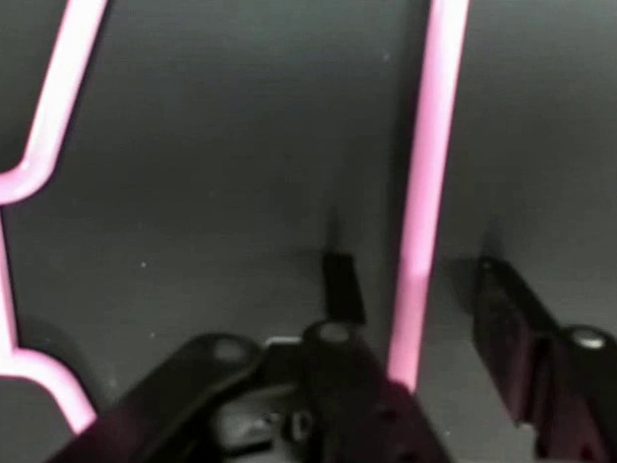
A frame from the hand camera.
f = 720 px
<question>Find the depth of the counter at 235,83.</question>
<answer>159 mm.</answer>
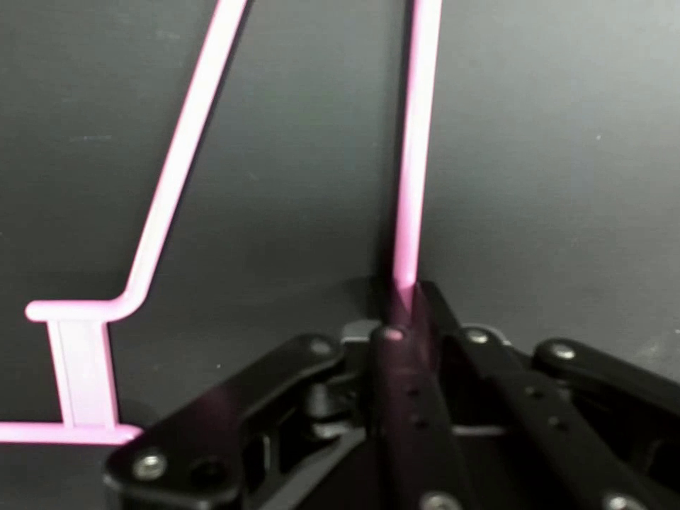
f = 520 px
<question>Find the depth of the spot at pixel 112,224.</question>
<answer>168 mm.</answer>
